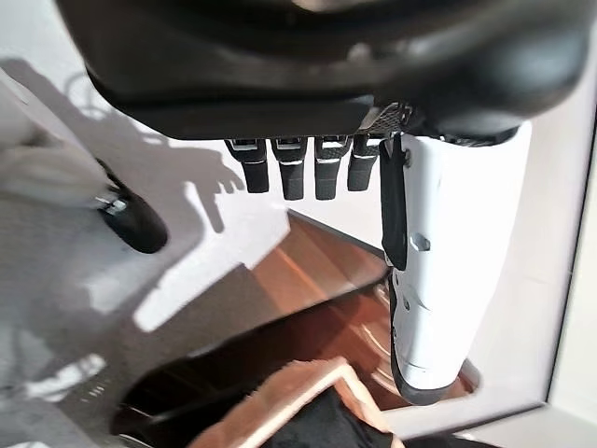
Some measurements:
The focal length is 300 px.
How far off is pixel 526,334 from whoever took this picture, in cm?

113.6

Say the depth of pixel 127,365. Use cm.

51.3

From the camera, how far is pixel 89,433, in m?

0.496

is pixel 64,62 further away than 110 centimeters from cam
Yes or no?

No

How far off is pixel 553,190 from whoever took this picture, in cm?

112.4

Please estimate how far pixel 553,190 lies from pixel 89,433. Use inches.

58.7

